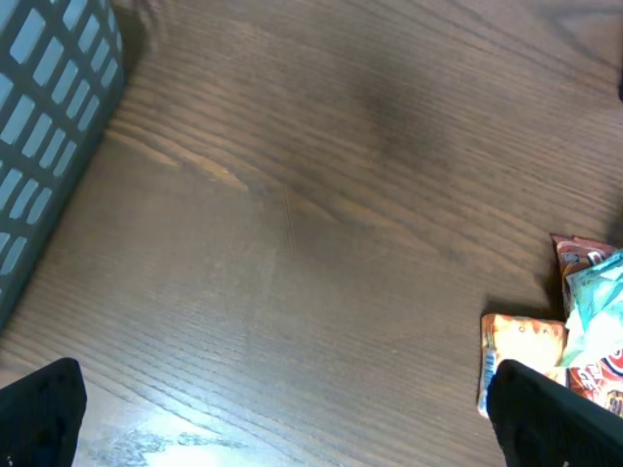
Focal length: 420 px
whats the distance to the pale green packet from the gripper fingers
Reply in plain English. -> About 0.302 m straight-line.
